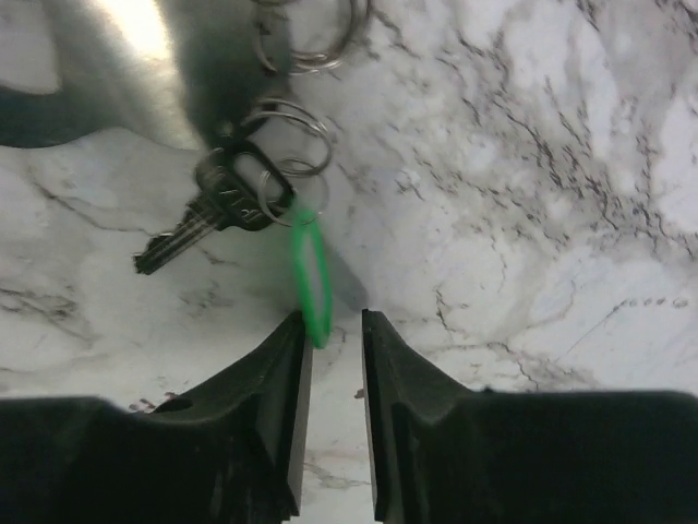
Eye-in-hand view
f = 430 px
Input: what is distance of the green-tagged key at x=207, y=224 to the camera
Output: 11.8 centimetres
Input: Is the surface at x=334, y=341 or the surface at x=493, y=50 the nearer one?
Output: The surface at x=493, y=50
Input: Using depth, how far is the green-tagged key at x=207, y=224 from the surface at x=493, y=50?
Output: 8.7 centimetres
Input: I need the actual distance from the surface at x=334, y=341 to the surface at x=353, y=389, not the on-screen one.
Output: 3.5 centimetres
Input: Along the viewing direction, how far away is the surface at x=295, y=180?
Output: 11.7 centimetres
